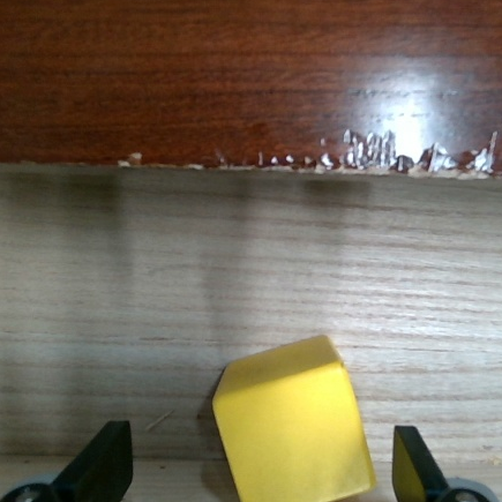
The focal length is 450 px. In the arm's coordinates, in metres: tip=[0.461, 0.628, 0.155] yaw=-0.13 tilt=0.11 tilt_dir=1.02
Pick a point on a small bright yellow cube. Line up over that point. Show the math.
Small bright yellow cube: pixel (286, 412)
Going straight down, the gripper lands at: (266, 435)
Error right in the picture ≈ 0.007 m
Error up in the picture ≈ 0.011 m
Picture right, in the arm's axes = (cos(yaw), sin(yaw)) = (cos(-0.13), sin(-0.13)) = (0.992, -0.130)
Picture up, in the arm's axes = (-sin(yaw), cos(yaw)) = (0.130, 0.992)
Move = error right × picture right + error up × picture up = 0.007 × (0.992, -0.130) + 0.011 × (0.130, 0.992) = (0.008, 0.010) m
Goal = tip + move = (0.461, 0.628) + (0.008, 0.010) = (0.469, 0.638) m
Length of the move = √(0.008² + 0.010²) = 0.013 m
Lined up already (within 0.02 m)? 0.013 < 0.02, so yes
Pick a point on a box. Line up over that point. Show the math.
Box: pixel (489, 311)
Going straight down, the gripper lands at: (266, 435)
Error right in the picture ≈ 0.106 m
Error up in the picture ≈ 0.039 m
Picture right, in the arm's axes = (cos(yaw), sin(yaw)) = (cos(-0.13), sin(-0.13)) = (0.992, -0.130)
Picture up, in the arm's axes = (-sin(yaw), cos(yaw)) = (0.130, 0.992)
Move = error right × picture right + error up × picture up = 0.106 × (0.992, -0.130) + 0.039 × (0.130, 0.992) = (0.110, 0.025) m
Goal = tip + move = (0.461, 0.628) + (0.110, 0.025) = (0.571, 0.653) m
Length of the move = √(0.110² + 0.025²) = 0.113 m
Lined up already (within 0.02 m)? 0.113 ≥ 0.02, so no
